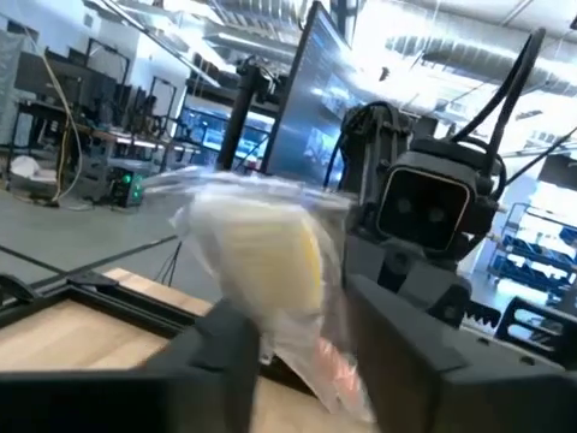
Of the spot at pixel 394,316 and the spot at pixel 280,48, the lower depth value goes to the spot at pixel 394,316.
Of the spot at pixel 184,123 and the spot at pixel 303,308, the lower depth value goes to the spot at pixel 303,308.
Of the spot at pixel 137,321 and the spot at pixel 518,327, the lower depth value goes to the spot at pixel 518,327.
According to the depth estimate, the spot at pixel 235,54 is 5.18 metres from the camera.
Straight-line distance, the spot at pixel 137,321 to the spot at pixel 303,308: 0.56 metres.
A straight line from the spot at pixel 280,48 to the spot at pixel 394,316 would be 5.45 metres long.
